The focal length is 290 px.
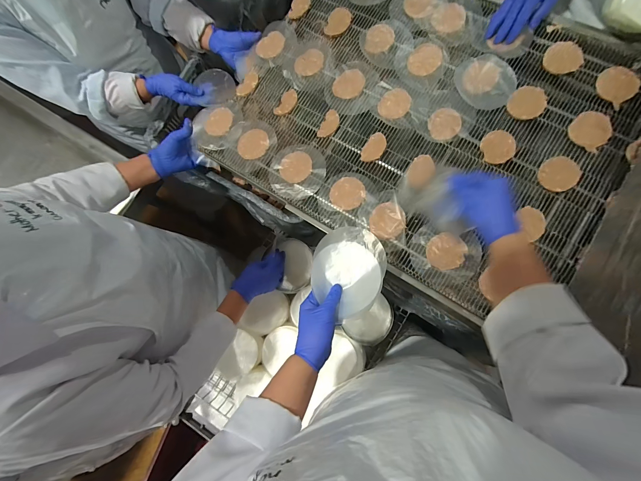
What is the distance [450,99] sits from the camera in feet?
1.958

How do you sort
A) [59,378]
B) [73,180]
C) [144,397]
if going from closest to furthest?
[59,378] → [144,397] → [73,180]

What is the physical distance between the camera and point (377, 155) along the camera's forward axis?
604 mm

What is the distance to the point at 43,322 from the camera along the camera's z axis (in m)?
0.346

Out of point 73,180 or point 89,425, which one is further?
point 73,180

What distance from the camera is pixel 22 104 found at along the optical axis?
0.862 meters

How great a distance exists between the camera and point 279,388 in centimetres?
40.2

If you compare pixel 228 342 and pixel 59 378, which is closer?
pixel 59 378

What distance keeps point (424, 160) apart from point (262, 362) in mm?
642

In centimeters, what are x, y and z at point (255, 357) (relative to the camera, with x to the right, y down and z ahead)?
(-17.5, 31.6, 78.0)

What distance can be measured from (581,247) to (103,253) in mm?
822

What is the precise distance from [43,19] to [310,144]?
0.632 metres

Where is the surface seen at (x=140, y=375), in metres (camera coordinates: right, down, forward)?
(-0.296, 0.221, 0.476)

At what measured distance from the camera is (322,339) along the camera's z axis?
455 mm

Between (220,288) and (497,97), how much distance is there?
79.9cm

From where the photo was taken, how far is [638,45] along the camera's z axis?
0.565 meters

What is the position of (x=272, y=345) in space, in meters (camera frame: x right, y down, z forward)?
(-0.129, 0.282, 0.779)

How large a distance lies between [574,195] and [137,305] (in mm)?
796

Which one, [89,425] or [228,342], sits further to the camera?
[228,342]

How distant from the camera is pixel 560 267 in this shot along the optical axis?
1.711 feet

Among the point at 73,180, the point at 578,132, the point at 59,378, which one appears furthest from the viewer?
the point at 73,180

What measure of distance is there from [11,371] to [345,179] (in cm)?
56.0

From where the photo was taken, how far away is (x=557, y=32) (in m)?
0.596
